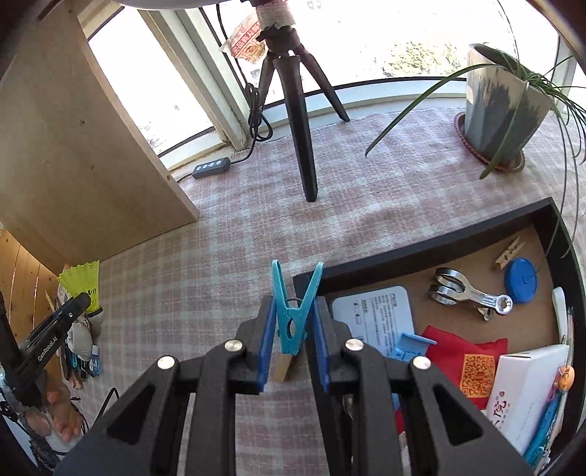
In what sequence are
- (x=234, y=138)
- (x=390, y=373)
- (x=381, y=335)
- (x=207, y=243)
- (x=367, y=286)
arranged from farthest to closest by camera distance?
(x=234, y=138) > (x=207, y=243) > (x=367, y=286) > (x=381, y=335) > (x=390, y=373)

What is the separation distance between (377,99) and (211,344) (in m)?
0.41

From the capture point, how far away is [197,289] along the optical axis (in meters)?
0.24

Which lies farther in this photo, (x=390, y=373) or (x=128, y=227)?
(x=128, y=227)

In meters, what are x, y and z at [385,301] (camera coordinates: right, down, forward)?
(0.073, 0.047, 0.167)

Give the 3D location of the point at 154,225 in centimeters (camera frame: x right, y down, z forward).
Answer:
(-19.9, -2.6, 27.6)

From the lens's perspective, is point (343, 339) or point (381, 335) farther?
point (381, 335)

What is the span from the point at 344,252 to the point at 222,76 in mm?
266

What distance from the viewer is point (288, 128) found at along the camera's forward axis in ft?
1.02

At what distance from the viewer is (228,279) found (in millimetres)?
239

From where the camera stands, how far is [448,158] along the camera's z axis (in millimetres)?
227

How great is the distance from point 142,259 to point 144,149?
17.6 cm

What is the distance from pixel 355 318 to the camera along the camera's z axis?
16.8 centimetres

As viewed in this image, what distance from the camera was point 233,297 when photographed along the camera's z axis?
229mm

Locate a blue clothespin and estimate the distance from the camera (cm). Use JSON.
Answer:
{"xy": [293, 315], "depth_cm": 11.4}

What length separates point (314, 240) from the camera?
231 mm

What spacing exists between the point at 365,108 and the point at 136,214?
14.71 inches

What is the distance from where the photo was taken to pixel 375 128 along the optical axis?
10.72 inches
